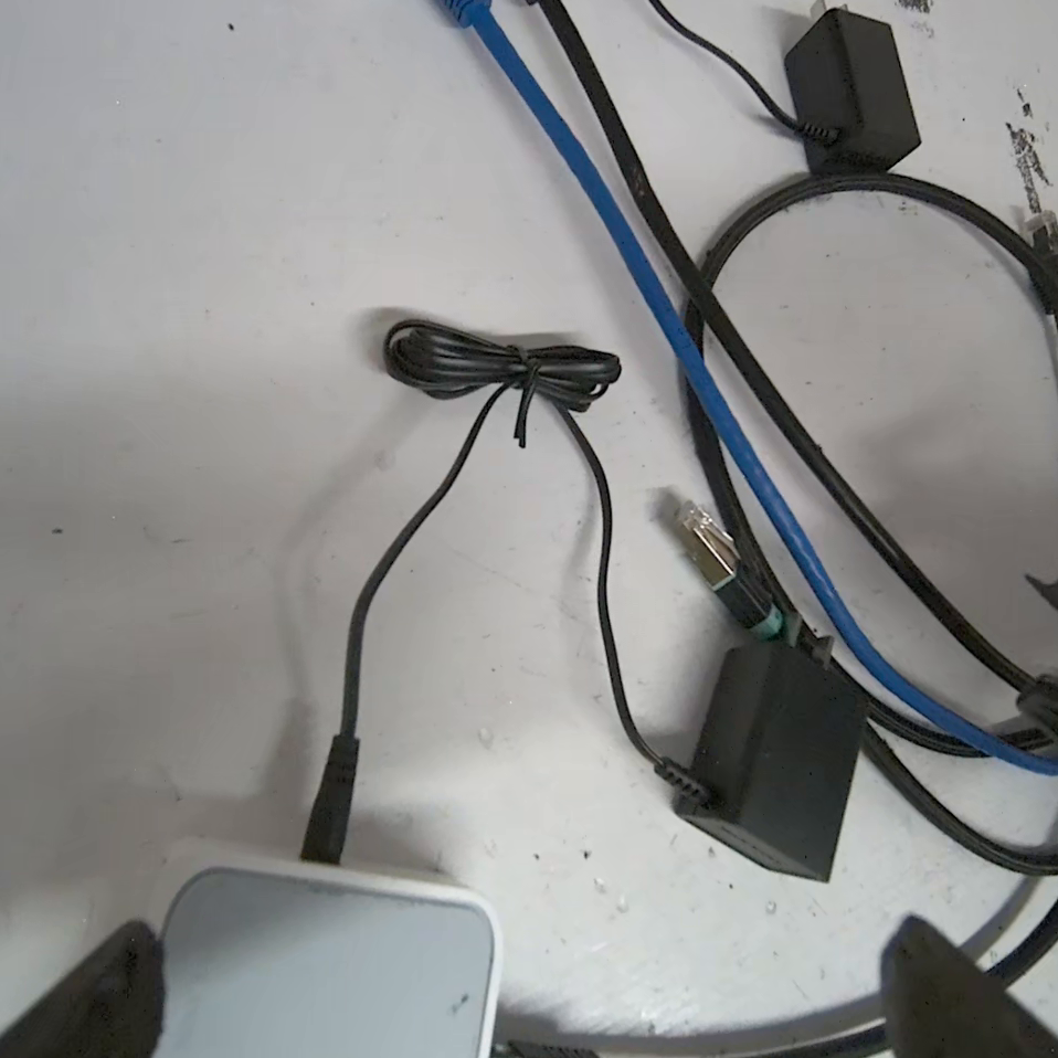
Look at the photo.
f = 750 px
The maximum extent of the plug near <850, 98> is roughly 5.8 centimeters.
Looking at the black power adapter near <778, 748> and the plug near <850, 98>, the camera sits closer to the black power adapter.
